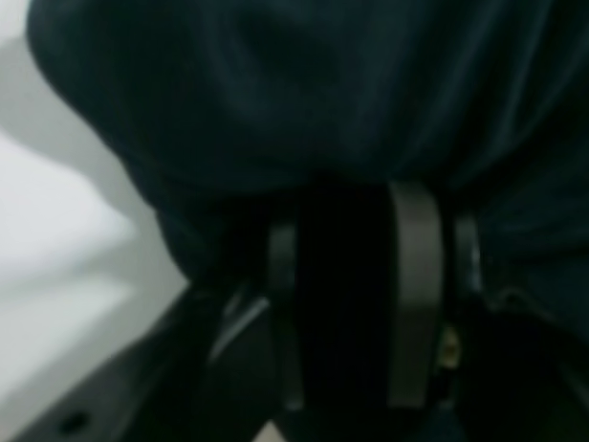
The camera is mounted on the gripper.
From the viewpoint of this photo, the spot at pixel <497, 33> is 10 cm away.
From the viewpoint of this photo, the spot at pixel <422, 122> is 10 cm away.
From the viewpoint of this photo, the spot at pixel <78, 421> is 6 cm away.
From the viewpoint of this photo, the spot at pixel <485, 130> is 10 cm away.
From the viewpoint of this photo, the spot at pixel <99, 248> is 11 cm away.
